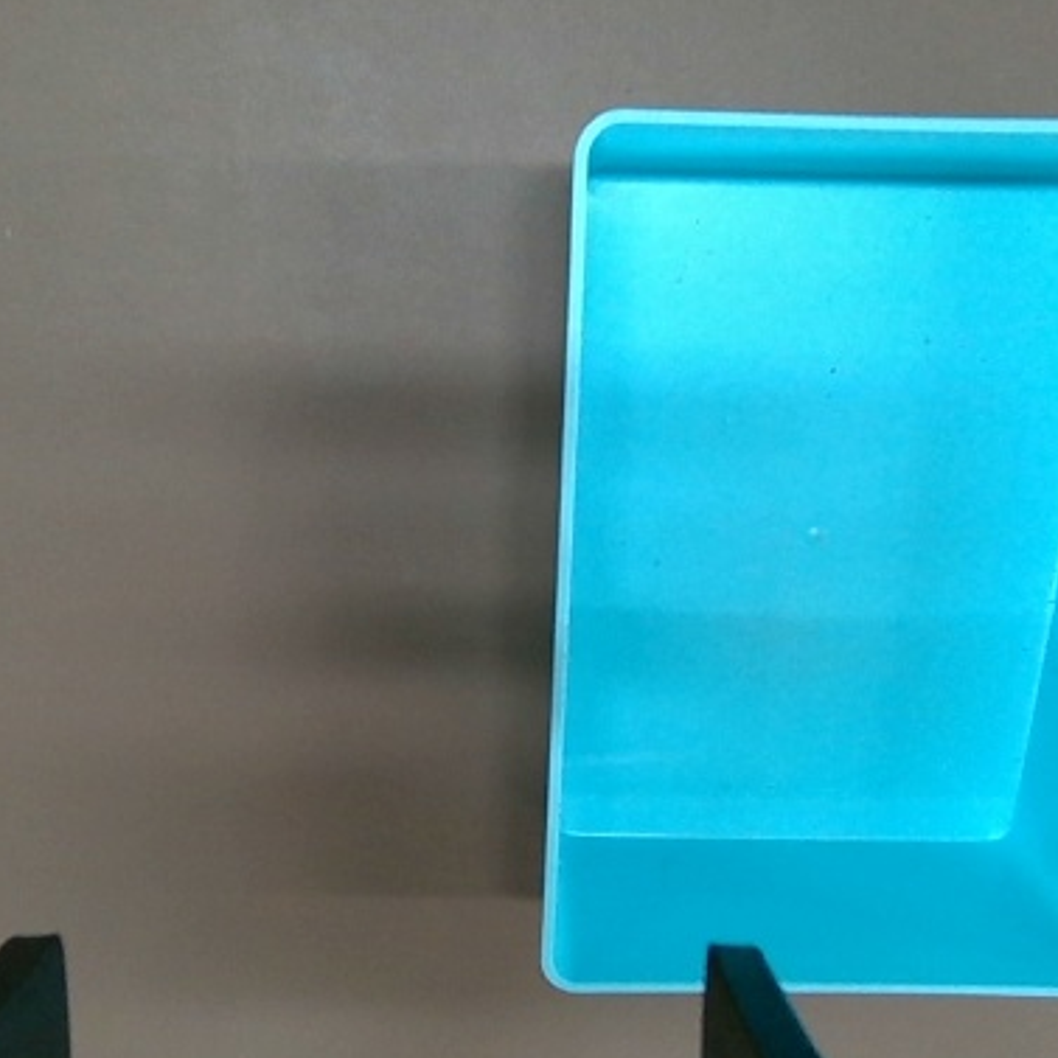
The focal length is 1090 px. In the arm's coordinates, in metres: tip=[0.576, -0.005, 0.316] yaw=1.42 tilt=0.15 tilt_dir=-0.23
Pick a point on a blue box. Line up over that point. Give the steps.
Blue box: pixel (930, 391)
Going straight down, the gripper lands at: (442, 519)
Error right in the image ≈ 0.204 m
Error up in the image ≈ 0.052 m
Image right, in the arm's axes = (cos(yaw), sin(yaw)) = (cos(1.42), sin(1.42)) = (0.150, 0.989)
Image up, in the arm's axes = (-sin(yaw), cos(yaw)) = (-0.989, 0.150)
Move = error right * image right + error up * image up = 0.204 * (0.150, 0.989) + 0.052 * (-0.989, 0.150) = (-0.021, 0.210) m
New position = tip + move = (0.576, -0.005) + (-0.021, 0.210) = (0.555, 0.205) m
Length of the move = sqrt((-0.021)^2 + 0.210^2) = 0.211 m
Lined up to begin with (within 0.02 m)? 0.211 >= 0.02, so no
